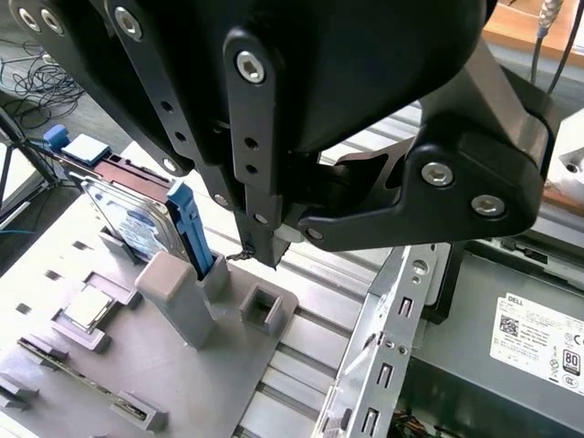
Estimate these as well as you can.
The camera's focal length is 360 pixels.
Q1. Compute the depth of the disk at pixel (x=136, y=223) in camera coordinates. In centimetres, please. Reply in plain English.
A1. The image puts the disk at pixel (x=136, y=223) at a depth of 28.9 cm.

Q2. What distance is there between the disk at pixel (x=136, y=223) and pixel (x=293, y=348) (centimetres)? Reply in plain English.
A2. In the real scene, the disk at pixel (x=136, y=223) and pixel (x=293, y=348) are separated by 18.3 cm, point to point.

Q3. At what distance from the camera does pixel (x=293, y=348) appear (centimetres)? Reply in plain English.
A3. In camera coordinates, pixel (x=293, y=348) has a depth of 34.5 cm.

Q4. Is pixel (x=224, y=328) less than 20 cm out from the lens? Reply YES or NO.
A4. NO

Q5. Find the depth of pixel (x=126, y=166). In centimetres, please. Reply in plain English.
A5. The depth of pixel (x=126, y=166) is 25.6 cm.

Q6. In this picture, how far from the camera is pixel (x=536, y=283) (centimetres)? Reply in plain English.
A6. The z-distance from the camera to pixel (x=536, y=283) is 21.7 cm.

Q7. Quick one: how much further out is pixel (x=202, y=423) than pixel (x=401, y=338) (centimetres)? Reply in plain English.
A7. In this image, pixel (x=202, y=423) is behind pixel (x=401, y=338) by roughly 12.1 cm.

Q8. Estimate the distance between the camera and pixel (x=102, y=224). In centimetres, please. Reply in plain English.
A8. The camera depth at pixel (x=102, y=224) is 40.8 cm.

